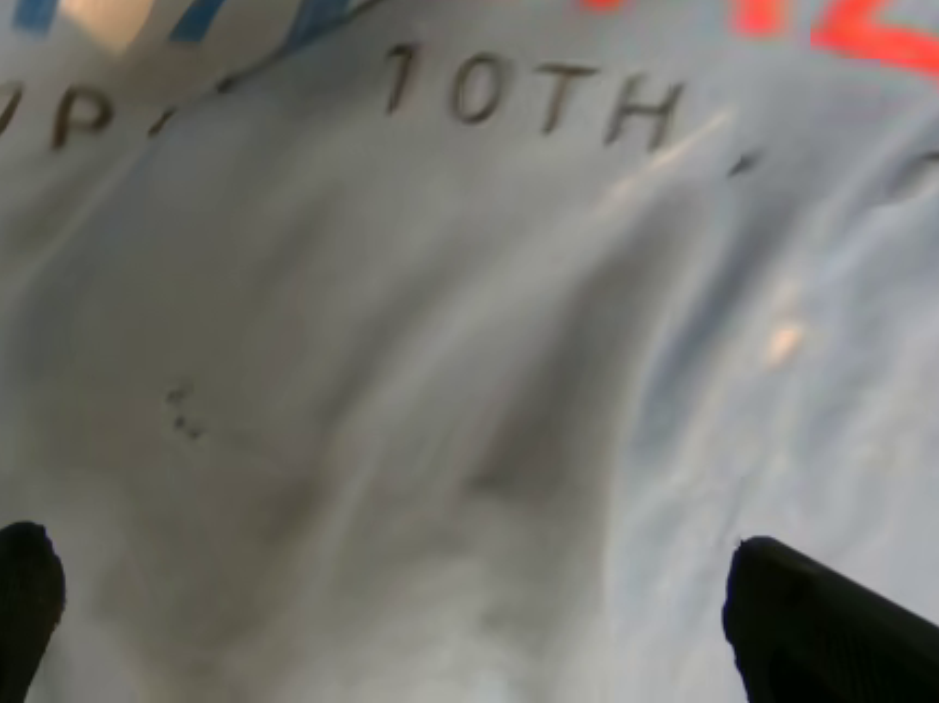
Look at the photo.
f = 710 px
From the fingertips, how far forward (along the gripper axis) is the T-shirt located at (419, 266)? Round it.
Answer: Around 7 cm.
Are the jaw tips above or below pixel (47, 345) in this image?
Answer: Below.
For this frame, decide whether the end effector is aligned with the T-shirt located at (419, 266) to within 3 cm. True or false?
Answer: True.
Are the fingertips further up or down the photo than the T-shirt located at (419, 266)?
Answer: Down.
